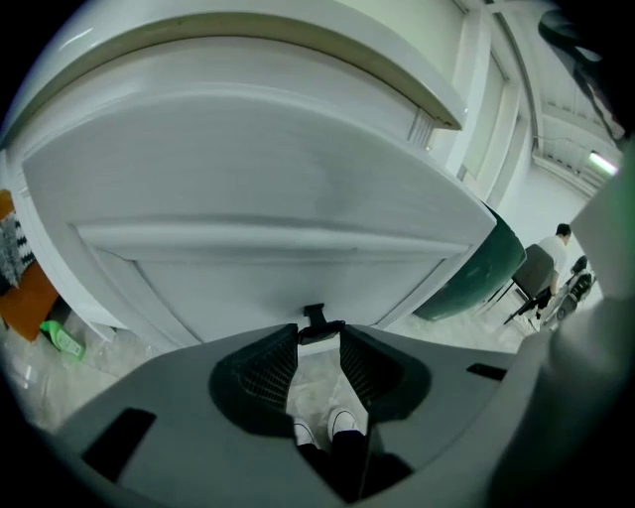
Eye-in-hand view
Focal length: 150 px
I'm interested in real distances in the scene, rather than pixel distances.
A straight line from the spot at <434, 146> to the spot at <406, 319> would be 122 centimeters long.
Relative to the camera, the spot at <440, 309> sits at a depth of 64 centimeters.
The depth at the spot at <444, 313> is 64 centimeters.
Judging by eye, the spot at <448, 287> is 54 centimeters from the camera.
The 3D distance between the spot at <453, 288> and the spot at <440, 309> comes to 19 centimeters.
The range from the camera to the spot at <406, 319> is 75 centimeters.
